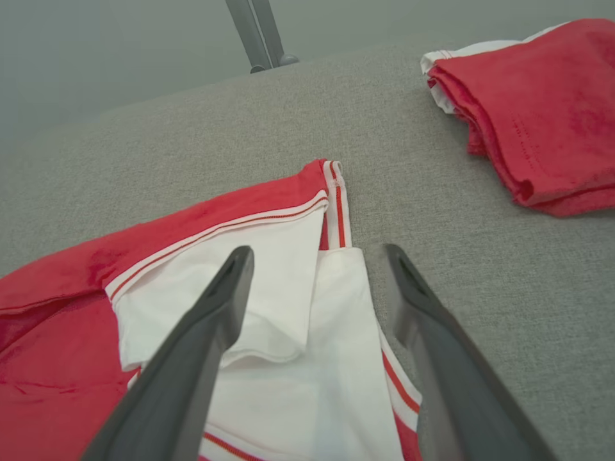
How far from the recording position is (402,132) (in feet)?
0.827

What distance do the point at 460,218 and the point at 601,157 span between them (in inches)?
3.19

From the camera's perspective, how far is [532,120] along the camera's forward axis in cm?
19.0

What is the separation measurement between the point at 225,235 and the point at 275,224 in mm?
34

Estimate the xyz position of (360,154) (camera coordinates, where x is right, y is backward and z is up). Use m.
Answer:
(0.041, -0.247, 0.059)

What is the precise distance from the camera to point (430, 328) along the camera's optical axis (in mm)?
75

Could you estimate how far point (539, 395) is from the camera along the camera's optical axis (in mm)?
148

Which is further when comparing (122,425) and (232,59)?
(232,59)

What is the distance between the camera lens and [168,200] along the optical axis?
0.864 feet

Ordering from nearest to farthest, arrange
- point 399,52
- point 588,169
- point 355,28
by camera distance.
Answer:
point 588,169
point 399,52
point 355,28

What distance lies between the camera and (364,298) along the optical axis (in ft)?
0.567

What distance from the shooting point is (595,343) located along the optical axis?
0.153 meters

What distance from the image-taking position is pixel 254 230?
0.668ft

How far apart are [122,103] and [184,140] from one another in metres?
0.552

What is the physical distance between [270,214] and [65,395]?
0.556 feet

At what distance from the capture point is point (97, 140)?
355 mm

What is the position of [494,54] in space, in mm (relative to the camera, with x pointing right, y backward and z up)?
(136, -227, 129)

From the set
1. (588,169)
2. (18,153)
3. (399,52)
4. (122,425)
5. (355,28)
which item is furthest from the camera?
(355,28)

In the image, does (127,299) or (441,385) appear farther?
(127,299)

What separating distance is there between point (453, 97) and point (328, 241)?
134 millimetres

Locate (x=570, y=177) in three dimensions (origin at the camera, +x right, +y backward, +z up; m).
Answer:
(0.145, -0.172, 0.030)

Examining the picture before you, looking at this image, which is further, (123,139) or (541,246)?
(123,139)

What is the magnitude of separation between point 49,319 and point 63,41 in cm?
65.8
